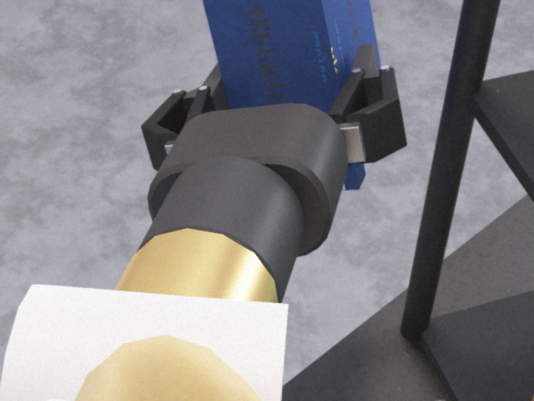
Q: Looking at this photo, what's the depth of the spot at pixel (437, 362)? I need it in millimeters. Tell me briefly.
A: Approximately 790 millimetres.
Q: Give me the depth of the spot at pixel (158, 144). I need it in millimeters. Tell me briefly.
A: Depth: 581 millimetres.
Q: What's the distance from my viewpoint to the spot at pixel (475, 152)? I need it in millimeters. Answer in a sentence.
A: It's 1924 millimetres away.
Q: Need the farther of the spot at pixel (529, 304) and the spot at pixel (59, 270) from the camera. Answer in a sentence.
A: The farther one is the spot at pixel (59, 270).
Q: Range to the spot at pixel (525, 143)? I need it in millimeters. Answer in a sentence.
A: That's 619 millimetres.
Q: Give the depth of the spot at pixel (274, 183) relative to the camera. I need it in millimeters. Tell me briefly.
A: Roughly 490 millimetres.
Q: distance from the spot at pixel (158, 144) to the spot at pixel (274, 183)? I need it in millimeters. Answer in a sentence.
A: I get 110 millimetres.
